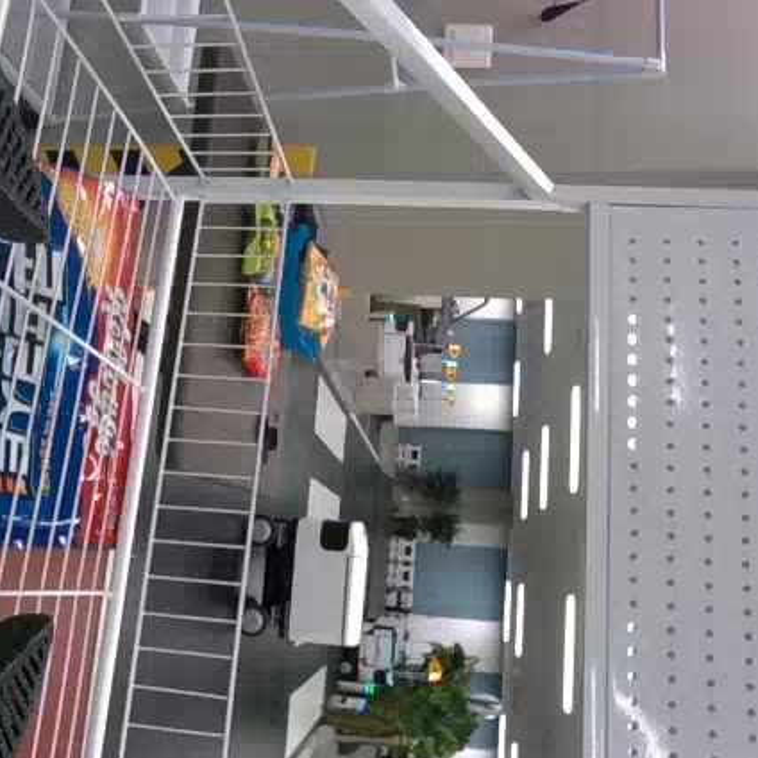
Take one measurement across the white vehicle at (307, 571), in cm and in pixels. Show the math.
Physical span: about 70.0 cm
Endpoints: (301, 643), (312, 520)
Span in the image = sqrt((312 - 301)^2 + (643 - 520)^2) = 123 px
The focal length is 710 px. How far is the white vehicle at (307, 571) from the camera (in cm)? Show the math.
Depth = focal length * physical span / span in the image = 710 * 70.0 / 123 = 404.1 cm
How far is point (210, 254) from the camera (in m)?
1.173
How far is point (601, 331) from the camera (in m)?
0.521
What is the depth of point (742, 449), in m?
0.492
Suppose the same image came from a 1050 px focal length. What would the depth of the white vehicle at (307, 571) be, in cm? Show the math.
Depth = focal length * physical span / span in the image = 1050 * 70.0 / 123 = 597.6 cm
